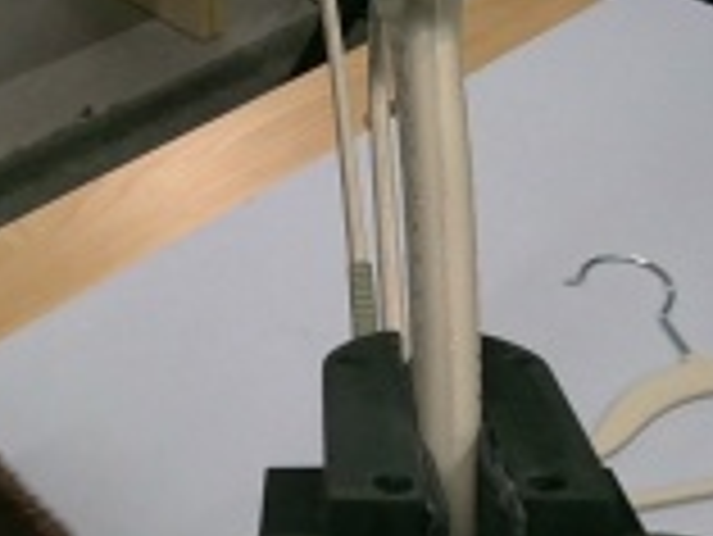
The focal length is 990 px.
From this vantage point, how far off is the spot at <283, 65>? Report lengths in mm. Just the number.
1849
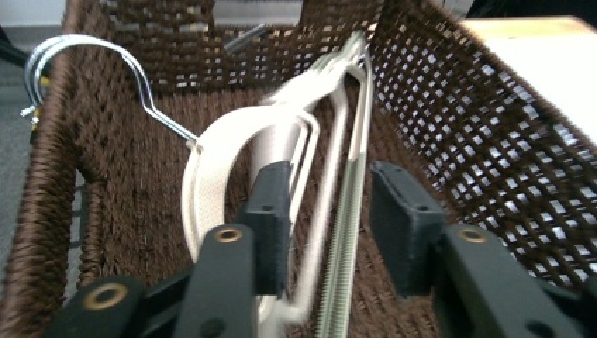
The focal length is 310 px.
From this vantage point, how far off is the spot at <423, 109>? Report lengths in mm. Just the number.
282
